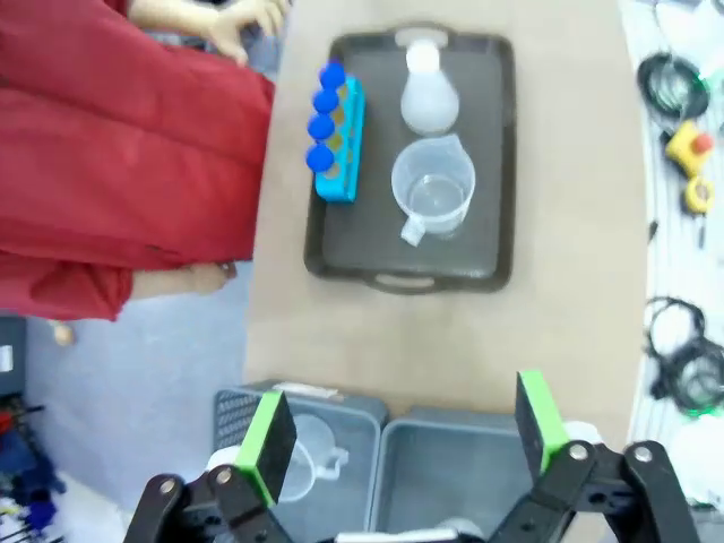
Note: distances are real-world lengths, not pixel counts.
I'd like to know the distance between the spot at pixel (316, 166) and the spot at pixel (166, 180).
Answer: 0.218 meters
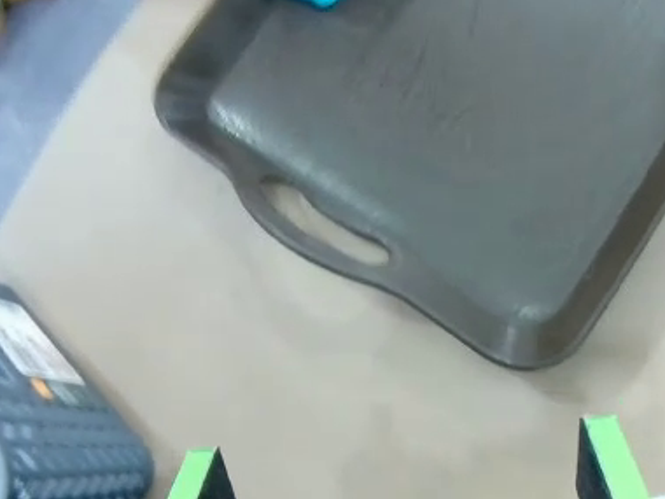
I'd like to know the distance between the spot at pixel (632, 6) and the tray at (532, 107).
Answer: 0.086 meters
